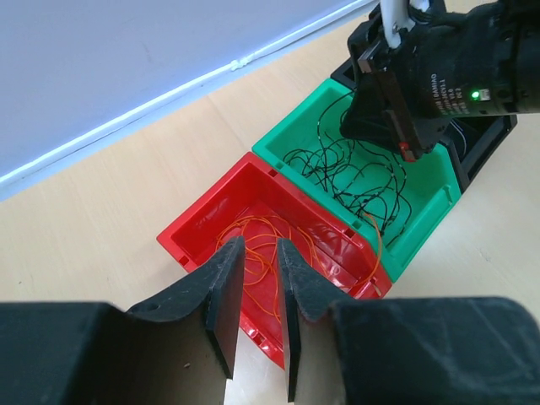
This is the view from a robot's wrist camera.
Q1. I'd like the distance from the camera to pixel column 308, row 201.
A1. About 0.292 m from the camera.

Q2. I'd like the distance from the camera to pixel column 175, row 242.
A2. About 0.283 m from the camera.

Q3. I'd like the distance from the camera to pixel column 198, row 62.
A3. About 0.452 m from the camera.

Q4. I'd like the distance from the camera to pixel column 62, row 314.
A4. About 0.034 m from the camera.

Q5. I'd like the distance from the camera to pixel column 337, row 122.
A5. About 0.379 m from the camera.

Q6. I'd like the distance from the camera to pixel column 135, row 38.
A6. About 0.378 m from the camera.

